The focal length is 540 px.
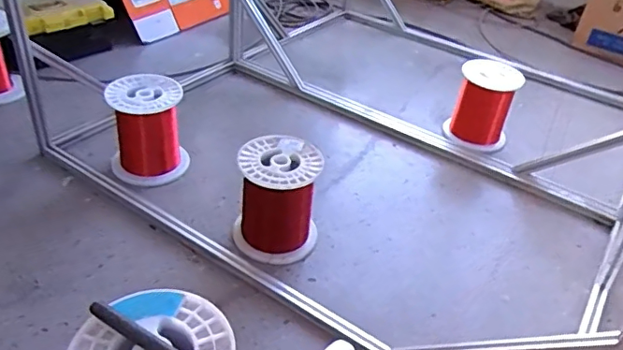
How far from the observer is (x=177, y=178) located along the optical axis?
1.51m

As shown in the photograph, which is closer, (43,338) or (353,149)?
(43,338)

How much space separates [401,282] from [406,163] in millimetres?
502

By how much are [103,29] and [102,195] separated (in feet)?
3.17

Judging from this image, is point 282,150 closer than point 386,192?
Yes

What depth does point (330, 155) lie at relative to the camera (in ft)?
5.41

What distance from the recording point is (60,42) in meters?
2.12

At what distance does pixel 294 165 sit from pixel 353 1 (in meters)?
1.66

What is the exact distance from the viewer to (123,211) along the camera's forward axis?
1375 millimetres

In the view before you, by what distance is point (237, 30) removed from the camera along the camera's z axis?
2164mm

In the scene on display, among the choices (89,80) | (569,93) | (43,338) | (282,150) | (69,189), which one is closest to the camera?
(43,338)

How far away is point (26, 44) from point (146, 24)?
0.80 metres

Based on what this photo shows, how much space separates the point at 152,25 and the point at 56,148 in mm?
893

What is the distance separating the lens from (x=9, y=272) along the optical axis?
4.056 feet

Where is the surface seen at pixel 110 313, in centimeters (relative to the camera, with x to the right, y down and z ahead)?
(-21.9, 15.1, 58.7)

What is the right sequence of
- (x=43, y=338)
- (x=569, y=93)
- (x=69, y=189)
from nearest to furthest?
(x=43, y=338) < (x=69, y=189) < (x=569, y=93)

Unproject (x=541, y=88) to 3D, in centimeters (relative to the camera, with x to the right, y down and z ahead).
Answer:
(91.0, -34.3, 213.5)

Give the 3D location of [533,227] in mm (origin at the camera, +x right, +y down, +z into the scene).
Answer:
(603, 143, 1463)

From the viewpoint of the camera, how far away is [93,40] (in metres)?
2.12

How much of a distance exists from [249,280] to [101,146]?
66.6 centimetres

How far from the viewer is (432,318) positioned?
1.21 m

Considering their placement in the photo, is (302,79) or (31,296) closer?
(31,296)

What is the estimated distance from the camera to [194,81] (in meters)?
1.97
